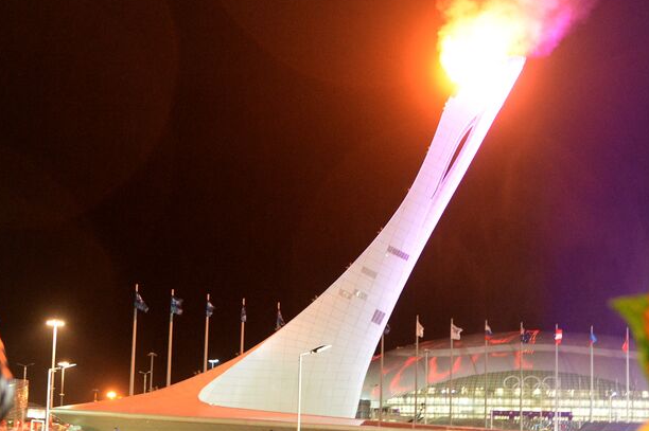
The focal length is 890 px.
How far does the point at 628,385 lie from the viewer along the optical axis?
68.2m

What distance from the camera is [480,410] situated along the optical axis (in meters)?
73.0

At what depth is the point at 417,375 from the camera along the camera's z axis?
70222 millimetres

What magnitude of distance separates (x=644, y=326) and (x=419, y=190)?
40268mm

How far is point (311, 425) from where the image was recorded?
41.3 meters

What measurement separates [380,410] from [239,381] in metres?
27.6

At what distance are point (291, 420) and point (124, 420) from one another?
30.5 ft

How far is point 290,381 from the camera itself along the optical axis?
44550 mm

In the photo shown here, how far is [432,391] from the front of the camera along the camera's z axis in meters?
72.8

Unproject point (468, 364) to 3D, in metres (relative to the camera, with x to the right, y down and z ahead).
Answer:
(12.04, 12.55, 73.00)

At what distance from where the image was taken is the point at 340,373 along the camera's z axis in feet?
145

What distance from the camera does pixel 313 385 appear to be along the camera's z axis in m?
44.0

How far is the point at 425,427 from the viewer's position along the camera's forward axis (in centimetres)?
4229

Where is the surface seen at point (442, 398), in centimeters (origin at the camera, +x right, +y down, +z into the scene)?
(991, 1538, 7290)

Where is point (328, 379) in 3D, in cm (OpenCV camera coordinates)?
(21, 830, 4413)
